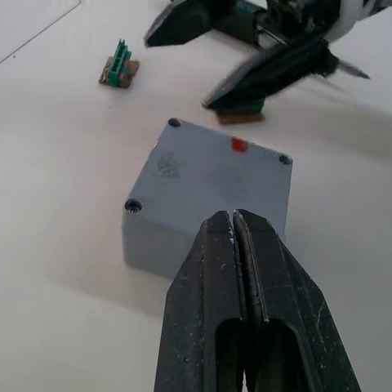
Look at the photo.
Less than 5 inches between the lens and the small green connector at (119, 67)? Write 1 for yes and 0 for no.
0
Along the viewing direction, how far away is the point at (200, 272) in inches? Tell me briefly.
About 2.6 inches.
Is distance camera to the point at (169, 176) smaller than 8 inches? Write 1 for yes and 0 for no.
1
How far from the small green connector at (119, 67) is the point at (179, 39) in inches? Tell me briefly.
Roughly 2.1 inches.
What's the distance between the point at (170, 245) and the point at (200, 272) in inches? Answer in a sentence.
It comes to 2.9 inches.
